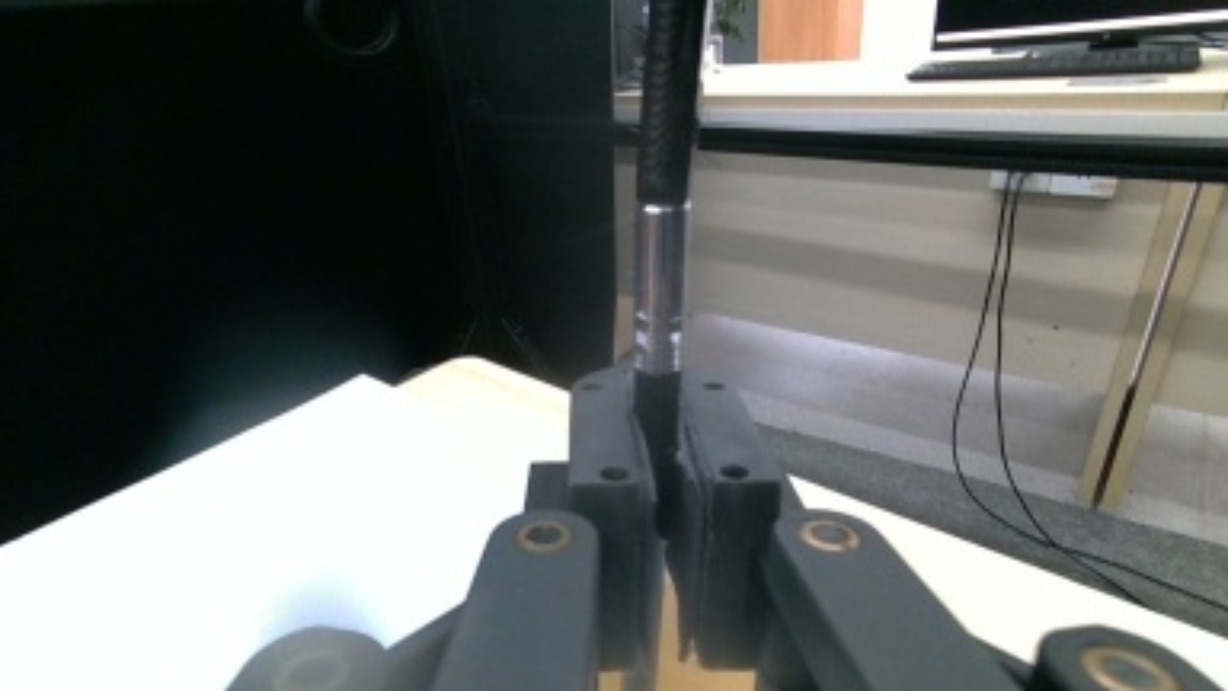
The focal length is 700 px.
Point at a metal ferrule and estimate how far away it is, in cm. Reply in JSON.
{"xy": [660, 219], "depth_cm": 8.1}
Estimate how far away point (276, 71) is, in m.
1.105
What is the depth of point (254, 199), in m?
1.110
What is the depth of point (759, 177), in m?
1.421
